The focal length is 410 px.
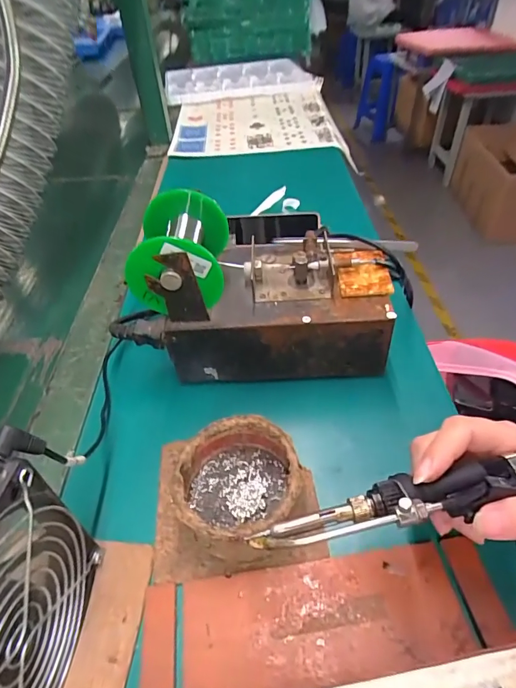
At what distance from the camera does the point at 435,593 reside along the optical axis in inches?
9.20

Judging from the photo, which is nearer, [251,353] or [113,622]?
[113,622]

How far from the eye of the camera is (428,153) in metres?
2.459

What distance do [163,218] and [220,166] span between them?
1.602 feet

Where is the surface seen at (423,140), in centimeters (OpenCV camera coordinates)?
(95.8, -118.0, 237.0)

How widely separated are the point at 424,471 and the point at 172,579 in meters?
0.165

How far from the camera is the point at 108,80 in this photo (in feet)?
4.994

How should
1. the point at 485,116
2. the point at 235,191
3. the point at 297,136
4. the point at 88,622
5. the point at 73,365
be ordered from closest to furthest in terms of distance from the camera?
the point at 88,622 < the point at 73,365 < the point at 297,136 < the point at 235,191 < the point at 485,116

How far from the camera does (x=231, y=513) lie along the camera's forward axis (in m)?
0.277

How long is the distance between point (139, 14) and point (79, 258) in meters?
0.457

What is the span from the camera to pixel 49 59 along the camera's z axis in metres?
0.386

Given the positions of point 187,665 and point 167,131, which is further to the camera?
point 167,131

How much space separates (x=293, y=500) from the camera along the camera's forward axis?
0.242m

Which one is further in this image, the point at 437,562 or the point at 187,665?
the point at 437,562

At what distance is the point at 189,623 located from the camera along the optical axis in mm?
233

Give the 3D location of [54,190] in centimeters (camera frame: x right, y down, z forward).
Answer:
(-36.7, -27.7, 74.0)

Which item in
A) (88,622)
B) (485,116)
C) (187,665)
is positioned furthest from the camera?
(485,116)

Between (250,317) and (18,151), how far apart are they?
0.887 feet

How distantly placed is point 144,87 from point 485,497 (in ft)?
2.449

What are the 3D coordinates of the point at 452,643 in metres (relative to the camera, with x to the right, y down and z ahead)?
(0.103, 0.159, 0.217)

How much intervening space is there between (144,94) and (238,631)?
0.754m

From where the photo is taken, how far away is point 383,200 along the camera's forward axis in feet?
8.037

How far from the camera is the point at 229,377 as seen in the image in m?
0.356
